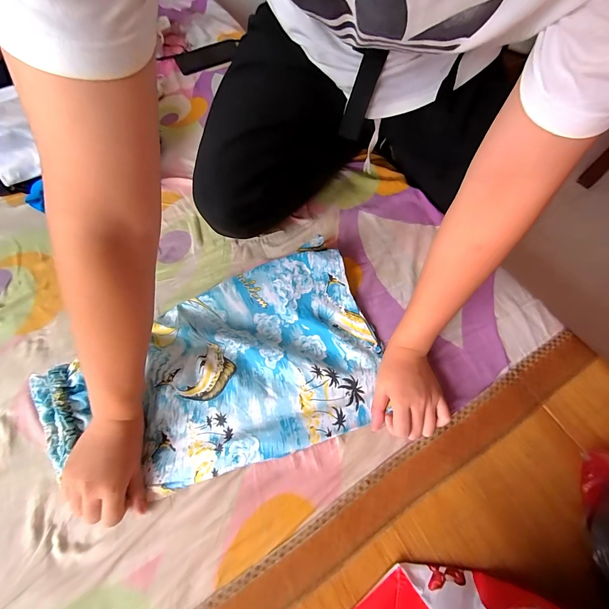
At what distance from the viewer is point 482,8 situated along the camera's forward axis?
23.3 centimetres

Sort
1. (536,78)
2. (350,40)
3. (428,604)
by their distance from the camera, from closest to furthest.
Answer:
1. (536,78)
2. (350,40)
3. (428,604)

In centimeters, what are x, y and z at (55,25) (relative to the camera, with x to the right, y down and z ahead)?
(-14.4, -16.2, 17.8)

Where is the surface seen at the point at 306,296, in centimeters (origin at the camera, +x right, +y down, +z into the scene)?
(0.3, -1.2, 48.5)

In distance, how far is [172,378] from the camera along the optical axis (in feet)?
1.386

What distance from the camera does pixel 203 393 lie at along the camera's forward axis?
0.436m

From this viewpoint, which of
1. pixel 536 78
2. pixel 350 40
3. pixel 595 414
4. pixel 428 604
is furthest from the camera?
pixel 595 414

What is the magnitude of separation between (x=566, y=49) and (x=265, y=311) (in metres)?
0.410

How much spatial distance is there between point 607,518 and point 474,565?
6.15 inches

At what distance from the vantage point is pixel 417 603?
34.3cm

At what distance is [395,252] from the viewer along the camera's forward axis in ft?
1.777

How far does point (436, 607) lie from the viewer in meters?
0.337

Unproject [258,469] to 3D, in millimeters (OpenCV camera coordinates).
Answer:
(-61, 221, 412)

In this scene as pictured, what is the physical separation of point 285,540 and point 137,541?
0.589 ft

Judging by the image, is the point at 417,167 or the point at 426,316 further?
the point at 417,167

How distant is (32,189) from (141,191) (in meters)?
0.469

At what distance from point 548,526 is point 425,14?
54.5 centimetres

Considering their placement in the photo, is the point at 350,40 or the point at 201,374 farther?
the point at 201,374

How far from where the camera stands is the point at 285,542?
14.58 inches

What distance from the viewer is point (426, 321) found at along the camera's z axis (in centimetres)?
40.3

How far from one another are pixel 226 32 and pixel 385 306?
91.2 cm

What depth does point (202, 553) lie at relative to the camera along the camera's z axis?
14.45 inches

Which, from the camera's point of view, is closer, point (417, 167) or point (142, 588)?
point (142, 588)
